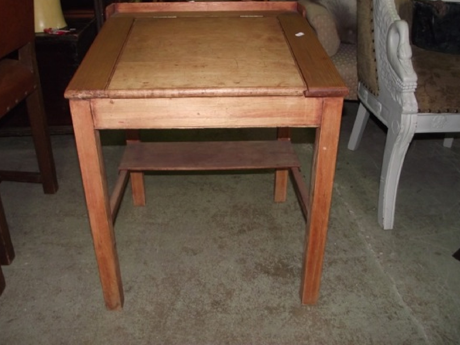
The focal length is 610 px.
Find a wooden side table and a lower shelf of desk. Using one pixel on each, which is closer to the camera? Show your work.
Wooden side table: at (206, 99), depth ≈ 128.3 cm
Lower shelf of desk: at (209, 161), depth ≈ 160.5 cm
Comparison: 128.3 < 160.5
Closer to the camera: wooden side table
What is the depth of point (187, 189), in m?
2.022
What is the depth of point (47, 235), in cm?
179.3
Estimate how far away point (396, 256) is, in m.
1.696
